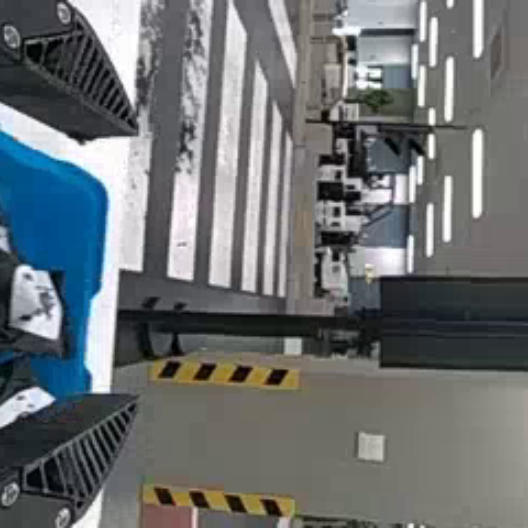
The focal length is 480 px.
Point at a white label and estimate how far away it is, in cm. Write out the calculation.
Pixel: (36, 311)
Edges: (33, 332), (41, 271)
Span in the image = sqrt((41 - 33)**2 + (332 - 271)**2) = 62 px
True span ~ 5.4 cm
Distance = focal length * true span / span in the image = 480 * 5.4 / 62 = 41.8 cm
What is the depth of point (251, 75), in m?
4.387
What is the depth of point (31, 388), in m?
0.447
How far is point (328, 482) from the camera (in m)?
2.340
